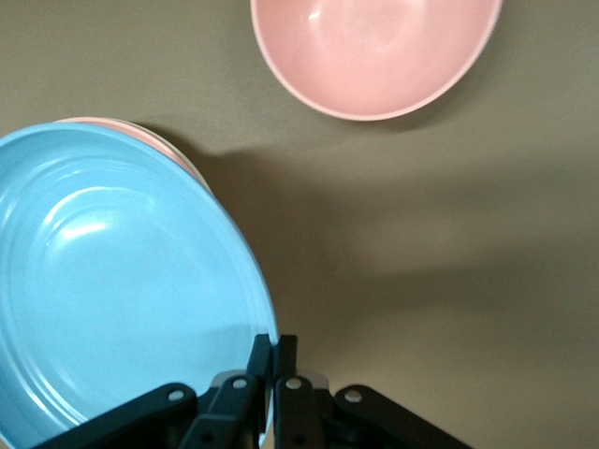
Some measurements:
Looking at this photo, what's the depth of point column 87, row 86?
=> It's roughly 11.2 inches from the lens.
What depth does the camera see point column 320, row 383 at?
=> I'd say 5.5 inches.
What's the depth of point column 574, row 52 in this frame?
=> Estimated at 9.1 inches.
